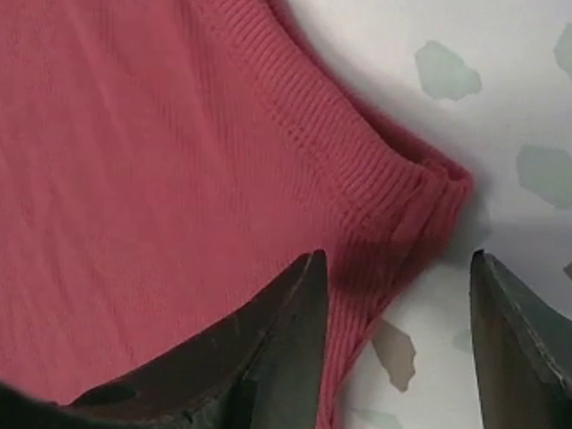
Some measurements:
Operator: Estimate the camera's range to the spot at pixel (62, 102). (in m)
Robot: about 0.201 m
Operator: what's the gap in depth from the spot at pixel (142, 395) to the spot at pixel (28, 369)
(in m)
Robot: about 0.188 m
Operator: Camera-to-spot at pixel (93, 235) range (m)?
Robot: about 0.217 m
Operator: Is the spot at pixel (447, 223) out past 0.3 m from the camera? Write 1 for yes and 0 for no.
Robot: 0
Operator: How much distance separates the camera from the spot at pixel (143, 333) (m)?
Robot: about 0.221 m
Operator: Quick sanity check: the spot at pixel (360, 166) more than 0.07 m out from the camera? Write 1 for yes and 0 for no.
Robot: 1
